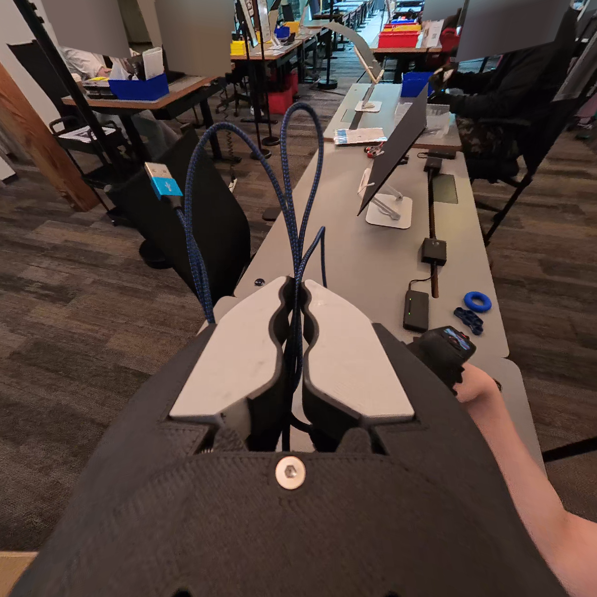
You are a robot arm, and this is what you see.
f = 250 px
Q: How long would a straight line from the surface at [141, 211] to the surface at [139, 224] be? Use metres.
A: Approx. 0.034 m
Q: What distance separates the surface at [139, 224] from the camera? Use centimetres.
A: Approx. 62.9 cm
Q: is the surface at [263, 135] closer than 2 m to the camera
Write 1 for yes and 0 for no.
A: 0
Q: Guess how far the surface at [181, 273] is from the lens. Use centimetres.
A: Approx. 74.2 cm
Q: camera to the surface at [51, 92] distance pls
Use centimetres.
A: Approx. 197.1 cm
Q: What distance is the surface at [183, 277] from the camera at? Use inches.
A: Approx. 29.6 in
